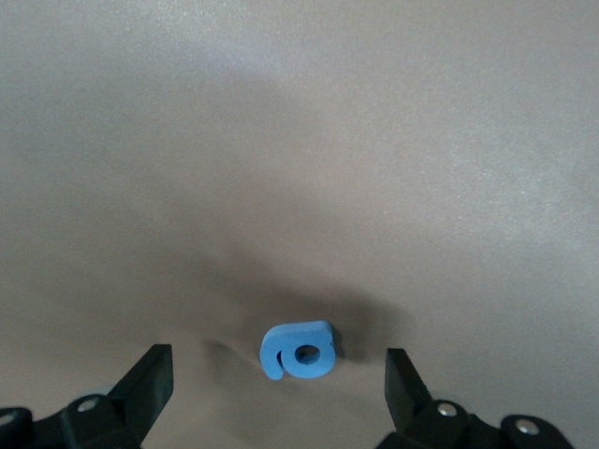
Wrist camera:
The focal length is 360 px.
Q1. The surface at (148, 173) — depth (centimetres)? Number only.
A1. 15.3

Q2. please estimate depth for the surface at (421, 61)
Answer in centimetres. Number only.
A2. 13.7

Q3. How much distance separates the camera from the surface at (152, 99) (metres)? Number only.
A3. 0.146

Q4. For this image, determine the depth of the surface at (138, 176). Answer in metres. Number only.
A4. 0.154

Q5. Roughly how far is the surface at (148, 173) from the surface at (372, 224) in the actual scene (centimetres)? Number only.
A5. 9.7

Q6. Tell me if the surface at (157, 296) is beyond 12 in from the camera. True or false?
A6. false

